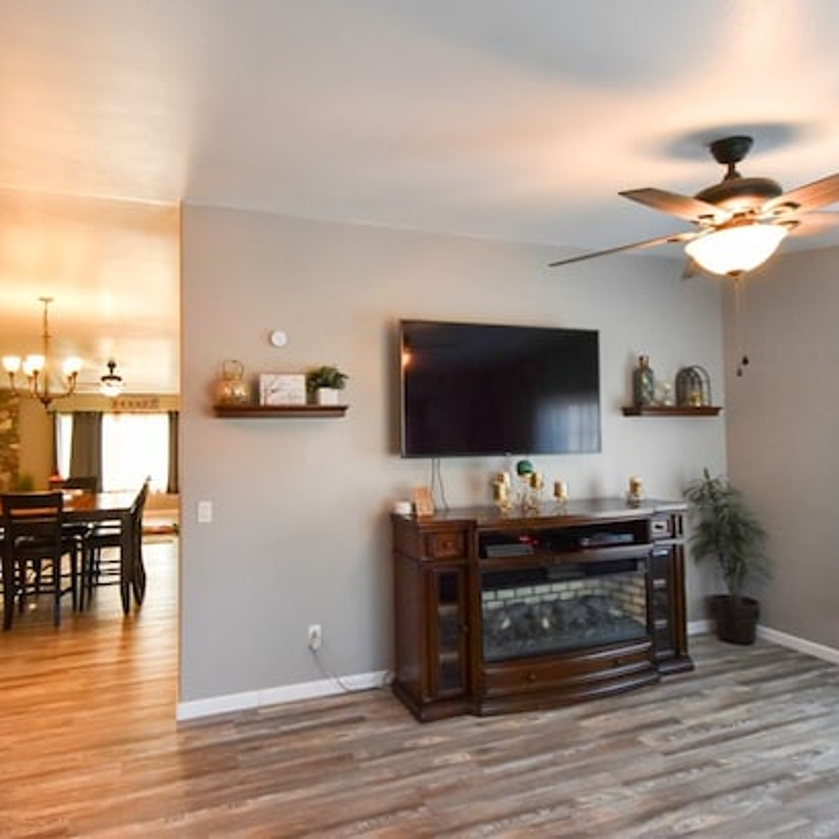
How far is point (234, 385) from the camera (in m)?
3.23
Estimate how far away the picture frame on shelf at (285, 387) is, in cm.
326.8
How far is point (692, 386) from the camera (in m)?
4.32
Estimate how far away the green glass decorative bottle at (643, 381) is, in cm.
414.1
